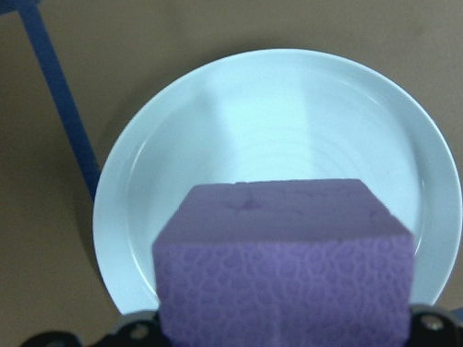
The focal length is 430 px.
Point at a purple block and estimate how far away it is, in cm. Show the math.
Location: (274, 263)
Edge pixels: (154, 263), (412, 263)
Span in pixels = 412 - 154 = 258 px
True span ≈ 6.2 cm
Distance from the camera = focal length × true span / span in pixels = 430 × 6.2 / 258 = 10.3 cm
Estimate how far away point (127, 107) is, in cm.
23.1
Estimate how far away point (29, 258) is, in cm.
24.8
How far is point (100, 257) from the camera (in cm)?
23.8
